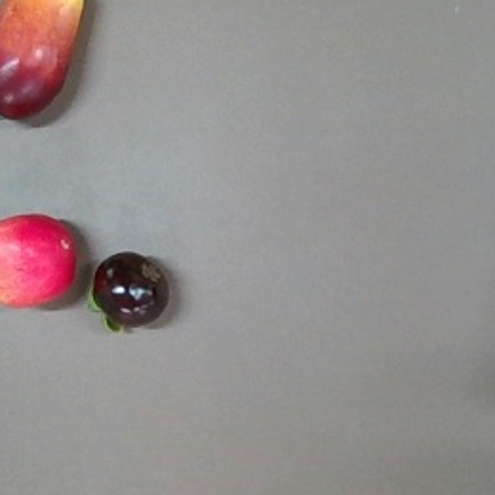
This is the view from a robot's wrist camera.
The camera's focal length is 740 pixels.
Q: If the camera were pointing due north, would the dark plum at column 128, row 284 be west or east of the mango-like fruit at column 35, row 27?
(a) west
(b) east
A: b
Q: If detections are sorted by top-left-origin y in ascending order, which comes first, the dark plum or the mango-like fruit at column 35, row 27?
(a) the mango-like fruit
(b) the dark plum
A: a
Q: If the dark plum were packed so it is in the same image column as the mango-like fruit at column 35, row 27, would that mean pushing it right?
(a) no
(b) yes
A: a
